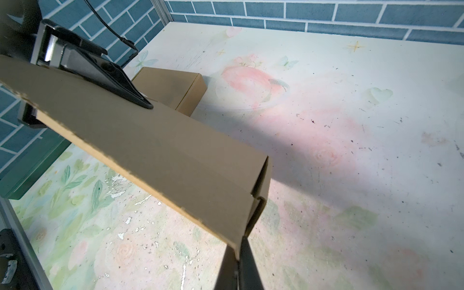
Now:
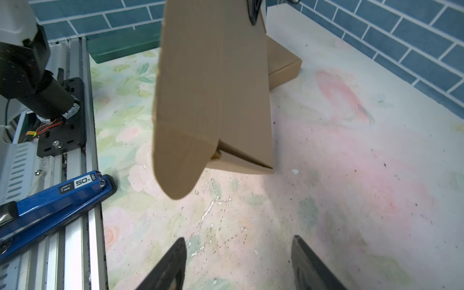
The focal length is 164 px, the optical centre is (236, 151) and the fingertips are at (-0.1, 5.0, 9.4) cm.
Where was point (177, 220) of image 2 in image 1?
out of view
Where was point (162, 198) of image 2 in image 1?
out of view
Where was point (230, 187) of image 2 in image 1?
[193, 239]
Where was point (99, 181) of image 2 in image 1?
out of view
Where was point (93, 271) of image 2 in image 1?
out of view
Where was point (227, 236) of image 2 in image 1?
[210, 288]
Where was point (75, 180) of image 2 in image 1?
out of view
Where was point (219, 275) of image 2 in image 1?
out of view
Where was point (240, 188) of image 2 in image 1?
[203, 232]
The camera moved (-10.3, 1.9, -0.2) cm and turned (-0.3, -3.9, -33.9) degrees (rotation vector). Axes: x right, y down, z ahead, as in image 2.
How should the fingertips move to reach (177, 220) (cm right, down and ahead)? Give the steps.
In image 1: out of view, so can't triangulate
Estimated depth: about 24.5 cm
Right of the camera: about -8.8 cm
Down from the camera: about 9.6 cm
From the fingertips = (right, down, depth) - fingertips = (-8.8, 9.6, 24.5) - (-0.1, 5.0, 9.4) = (-8.7, 4.6, 15.1) cm
Between the fingers? no
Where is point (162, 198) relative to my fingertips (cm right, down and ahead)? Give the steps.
In image 1: out of view, so can't triangulate
Estimated depth: about 26.1 cm
Right of the camera: about -11.8 cm
Down from the camera: about 7.0 cm
From the fingertips = (right, down, depth) - fingertips = (-11.8, 7.0, 26.1) - (-0.1, 5.0, 9.4) = (-11.7, 2.0, 16.7) cm
Between the fingers? no
